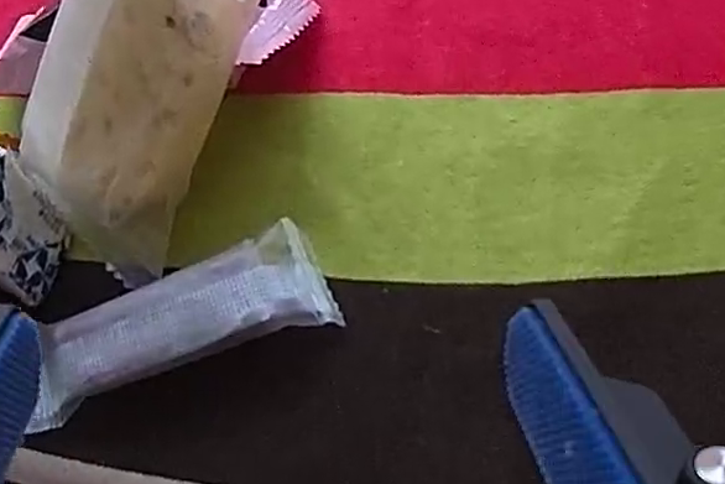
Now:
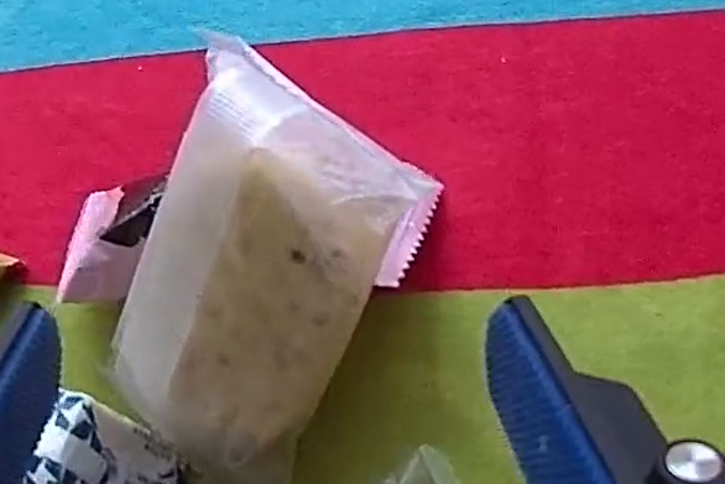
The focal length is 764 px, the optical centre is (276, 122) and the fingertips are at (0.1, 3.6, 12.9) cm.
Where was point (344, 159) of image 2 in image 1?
out of view
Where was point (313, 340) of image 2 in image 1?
[181, 99]
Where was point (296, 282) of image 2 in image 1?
[168, 45]
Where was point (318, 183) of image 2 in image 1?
out of view
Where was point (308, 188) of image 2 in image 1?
out of view
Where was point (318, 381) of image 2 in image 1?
[189, 147]
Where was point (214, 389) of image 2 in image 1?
[98, 151]
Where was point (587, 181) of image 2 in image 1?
[454, 7]
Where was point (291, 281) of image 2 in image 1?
[164, 45]
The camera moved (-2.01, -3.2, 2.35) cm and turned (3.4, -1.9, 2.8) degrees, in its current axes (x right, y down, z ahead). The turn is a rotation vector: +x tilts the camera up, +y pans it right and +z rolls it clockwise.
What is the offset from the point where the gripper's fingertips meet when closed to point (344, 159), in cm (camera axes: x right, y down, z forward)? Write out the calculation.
In image 1: out of view, so can't triangulate
Depth by eye ≈ 11.9 cm
Right of the camera = (x - centre x) * depth / focal length = (344 - 276) * 11.9 / 764 = 1.1 cm
Down from the camera = (y - centre y) * depth / focal length = (159 - 122) * 11.9 / 764 = 0.6 cm
From the fingertips = (right, down, depth) - fingertips = (1.1, 0.6, 11.9) - (0.1, 3.6, 12.9) = (1.0, -3.0, -1.0) cm
Between the fingers? no
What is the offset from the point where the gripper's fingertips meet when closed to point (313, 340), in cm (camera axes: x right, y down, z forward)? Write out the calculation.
In image 1: (181, 99)
Lens distortion: small
Without the rotation = (181, 99) rotated by (-3.4, 1.9, -2.8) degrees = (207, 148)
Shift in y = 148 - 340 = -192 px
Pixels from centre = 148 - 122 = 26 px
Depth = (focal length * move down - pixels from centre * move ahead) / shift = (764 * (-3.2) - 26 * 2.35) / (-192) = (-2444.8 - 61.1) / (-192) = -2505.9 / (-192) = 13.1 cm
Right of the camera = (x - centre x) * depth / focal length = (313 - 276) * 13.1 / 764 = 0.6 cm
Down from the camera = (y - centre y) * depth / focal length = (340 - 122) * 13.1 / 764 = 3.7 cm
From the fingertips = (right, down, depth) - fingertips = (0.6, 3.7, 13.1) - (0.1, 3.6, 12.9) = (0.5, 0.1, 0.2) cm
Between the fingers? yes
